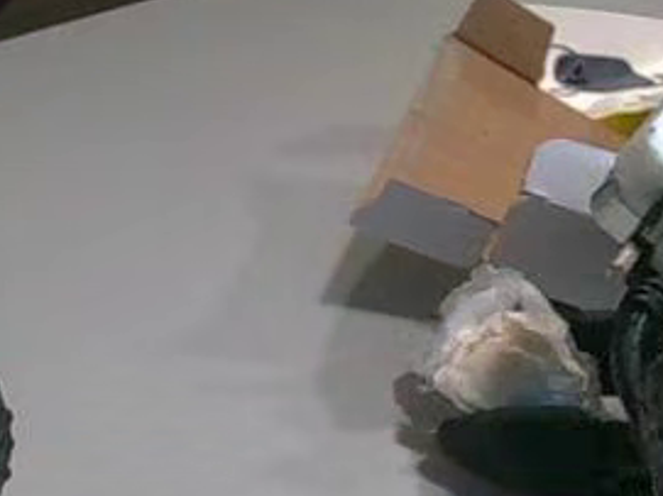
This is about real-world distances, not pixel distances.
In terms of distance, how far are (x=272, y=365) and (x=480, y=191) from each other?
92 millimetres

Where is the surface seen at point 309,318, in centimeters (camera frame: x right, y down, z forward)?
(-0.9, 2.6, 37.2)

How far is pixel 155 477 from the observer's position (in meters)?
0.29

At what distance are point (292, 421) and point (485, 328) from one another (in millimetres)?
67

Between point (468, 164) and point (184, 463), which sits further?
point (468, 164)

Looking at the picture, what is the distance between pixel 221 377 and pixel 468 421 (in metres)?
0.09

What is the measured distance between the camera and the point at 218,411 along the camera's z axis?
31.8 centimetres

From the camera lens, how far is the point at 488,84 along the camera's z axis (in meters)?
0.46

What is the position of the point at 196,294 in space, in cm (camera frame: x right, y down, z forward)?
(-5.3, 1.8, 38.6)

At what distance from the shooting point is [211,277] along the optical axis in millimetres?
398

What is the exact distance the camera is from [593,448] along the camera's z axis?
0.27 m

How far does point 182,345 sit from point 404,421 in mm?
87

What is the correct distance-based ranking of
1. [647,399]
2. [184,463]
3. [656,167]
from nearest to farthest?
[647,399]
[656,167]
[184,463]

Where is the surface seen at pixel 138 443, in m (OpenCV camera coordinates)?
(-0.060, 0.060, 0.303)

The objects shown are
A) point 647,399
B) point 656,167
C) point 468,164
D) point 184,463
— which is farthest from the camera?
point 468,164

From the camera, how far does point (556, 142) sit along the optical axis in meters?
0.31

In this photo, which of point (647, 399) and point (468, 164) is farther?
point (468, 164)

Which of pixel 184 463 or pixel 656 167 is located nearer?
pixel 656 167

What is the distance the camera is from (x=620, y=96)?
543mm

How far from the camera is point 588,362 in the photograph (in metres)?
0.29

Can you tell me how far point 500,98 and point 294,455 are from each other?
22.3 centimetres

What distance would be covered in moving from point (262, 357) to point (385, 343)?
44mm

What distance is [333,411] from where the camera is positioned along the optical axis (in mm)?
320
